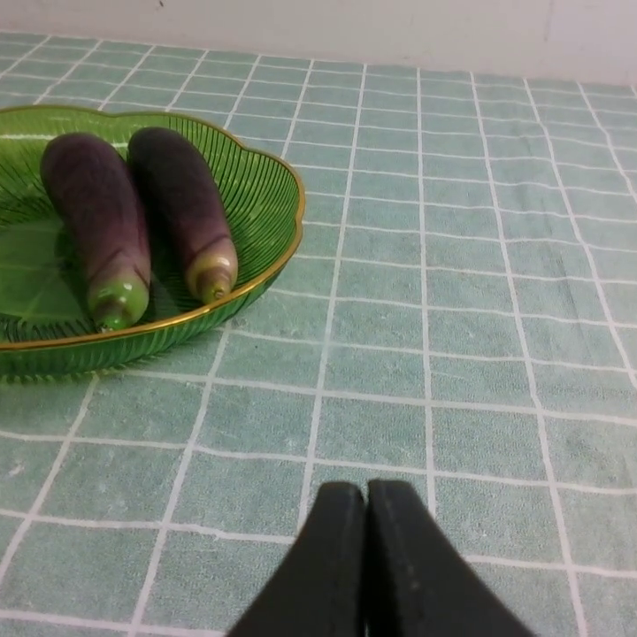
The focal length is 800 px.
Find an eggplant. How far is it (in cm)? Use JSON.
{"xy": [85, 175], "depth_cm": 42.0}
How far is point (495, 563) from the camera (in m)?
0.287
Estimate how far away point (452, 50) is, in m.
0.750
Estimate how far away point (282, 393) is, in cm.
35.5
